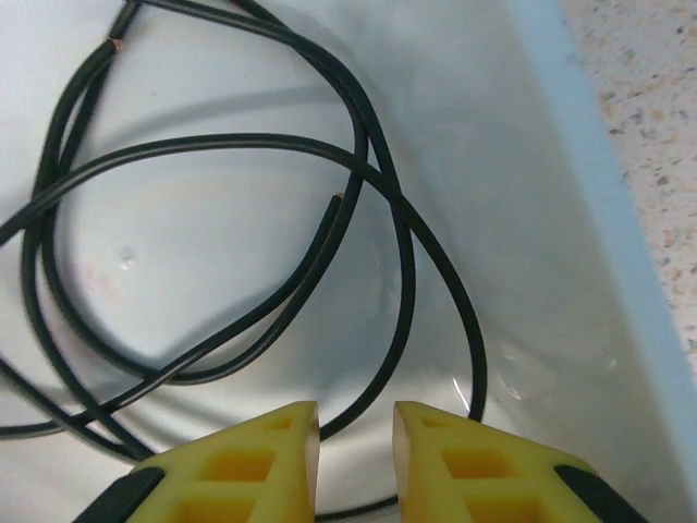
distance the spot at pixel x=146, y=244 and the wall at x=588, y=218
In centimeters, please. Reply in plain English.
Straight line: 11.6 centimetres.

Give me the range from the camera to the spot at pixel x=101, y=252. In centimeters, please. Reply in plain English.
Depth: 10.5 centimetres.

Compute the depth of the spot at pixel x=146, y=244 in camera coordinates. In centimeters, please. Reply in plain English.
Roughly 10.6 centimetres.

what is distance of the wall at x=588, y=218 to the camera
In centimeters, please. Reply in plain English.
Around 11.5 centimetres.

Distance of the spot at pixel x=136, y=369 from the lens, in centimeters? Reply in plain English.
It's roughly 10.6 centimetres from the lens.

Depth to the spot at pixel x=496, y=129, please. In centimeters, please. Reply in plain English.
The depth is 11.2 centimetres.

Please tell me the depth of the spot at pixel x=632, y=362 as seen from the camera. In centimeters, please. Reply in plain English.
It's about 11.8 centimetres away.

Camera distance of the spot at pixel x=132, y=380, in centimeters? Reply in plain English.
10.7 centimetres or so.

